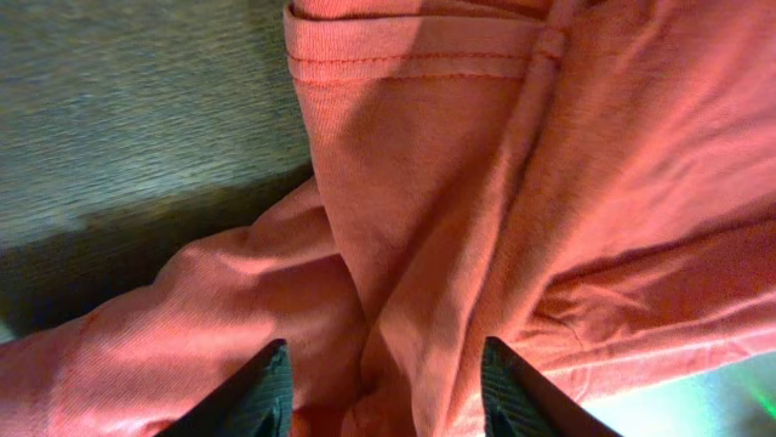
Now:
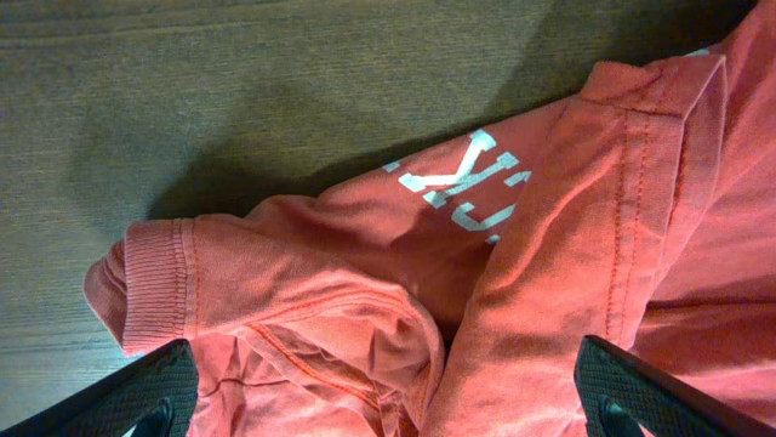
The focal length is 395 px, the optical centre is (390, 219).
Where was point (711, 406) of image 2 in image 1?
on the gripper
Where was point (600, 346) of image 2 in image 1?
on the gripper
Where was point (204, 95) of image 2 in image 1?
[18, 120]
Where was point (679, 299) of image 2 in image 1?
[685, 235]
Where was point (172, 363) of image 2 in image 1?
on the gripper
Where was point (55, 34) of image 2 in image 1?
out of view
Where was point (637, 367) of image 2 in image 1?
on the gripper
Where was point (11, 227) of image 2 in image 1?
out of view
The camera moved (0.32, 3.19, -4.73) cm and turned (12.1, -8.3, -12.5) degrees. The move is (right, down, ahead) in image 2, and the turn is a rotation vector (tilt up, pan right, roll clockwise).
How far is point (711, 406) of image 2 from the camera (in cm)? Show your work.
In image 1: it moves with the camera, so can't triangulate
Depth ≈ 6.1 cm
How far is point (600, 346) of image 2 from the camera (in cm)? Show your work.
In image 1: it moves with the camera, so can't triangulate
Depth ≈ 8.6 cm
